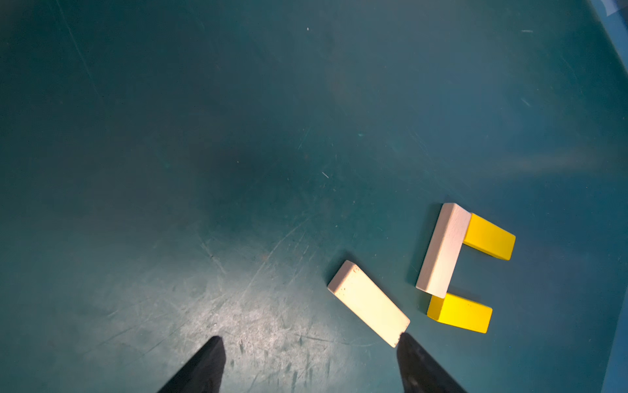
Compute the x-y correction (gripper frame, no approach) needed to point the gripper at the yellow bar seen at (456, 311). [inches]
The in-plane displacement from the gripper axis to the yellow bar seen at (456, 311) amounts to 6.0 in to the right and 4.5 in down.
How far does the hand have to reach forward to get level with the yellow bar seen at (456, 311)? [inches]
To be level with the yellow bar seen at (456, 311), the gripper must still advance 3.6 in.
